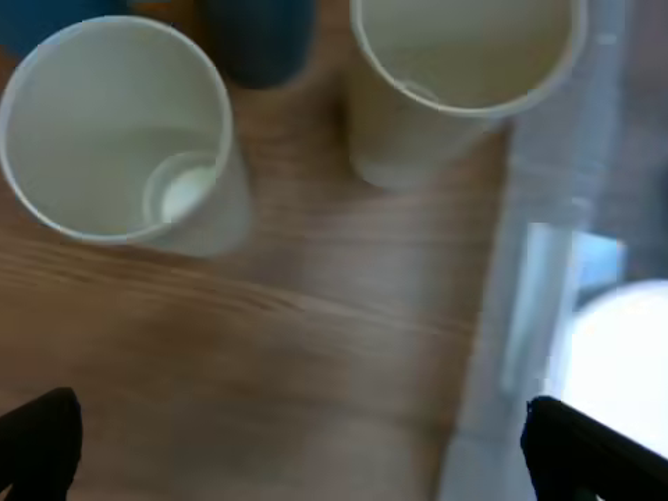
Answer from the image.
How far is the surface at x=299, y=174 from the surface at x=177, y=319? about 5.6 inches
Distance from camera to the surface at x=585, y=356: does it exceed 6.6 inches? yes
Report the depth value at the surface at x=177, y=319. about 12.8 inches
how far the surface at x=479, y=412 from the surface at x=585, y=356 about 3.3 inches
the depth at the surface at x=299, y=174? about 13.6 inches
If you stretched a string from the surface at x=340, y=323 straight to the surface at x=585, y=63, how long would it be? about 11.2 inches
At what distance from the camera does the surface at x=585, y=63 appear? about 14.6 inches
